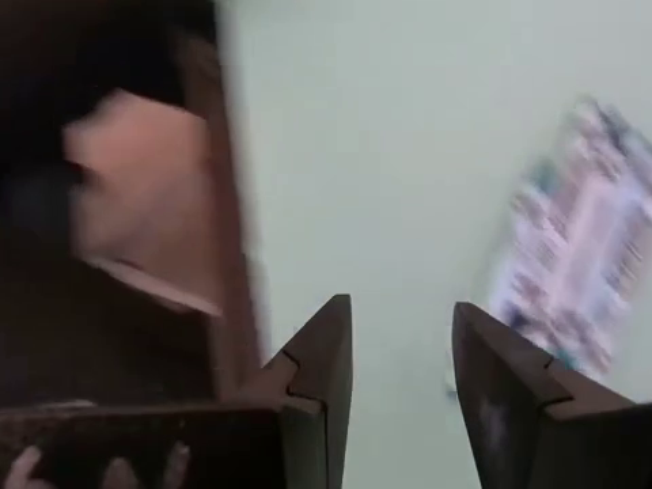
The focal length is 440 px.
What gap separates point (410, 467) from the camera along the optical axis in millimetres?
146

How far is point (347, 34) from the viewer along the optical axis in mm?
190

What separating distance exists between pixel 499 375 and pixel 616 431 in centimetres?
2.8

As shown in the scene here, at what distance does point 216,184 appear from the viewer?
7.45 inches

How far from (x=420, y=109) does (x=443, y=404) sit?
0.365ft

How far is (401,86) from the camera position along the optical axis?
17.8 cm

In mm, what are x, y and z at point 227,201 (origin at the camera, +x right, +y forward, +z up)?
(-40, 186, 18)

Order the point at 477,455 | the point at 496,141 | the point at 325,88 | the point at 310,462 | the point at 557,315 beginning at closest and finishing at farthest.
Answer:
the point at 310,462, the point at 477,455, the point at 557,315, the point at 496,141, the point at 325,88

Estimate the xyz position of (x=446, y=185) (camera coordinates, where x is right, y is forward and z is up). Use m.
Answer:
(0.046, 0.164, 0.022)

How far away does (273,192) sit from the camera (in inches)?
7.18

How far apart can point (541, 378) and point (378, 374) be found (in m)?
0.095

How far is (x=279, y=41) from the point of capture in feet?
0.650

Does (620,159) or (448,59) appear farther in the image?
(448,59)

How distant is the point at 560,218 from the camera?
0.488ft

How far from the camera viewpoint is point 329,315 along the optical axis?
0.091m

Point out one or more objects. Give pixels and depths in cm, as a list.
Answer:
- blurred blue-grey crayons (580, 234): 14.4 cm

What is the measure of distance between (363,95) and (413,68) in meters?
0.023

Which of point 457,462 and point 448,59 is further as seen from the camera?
point 448,59
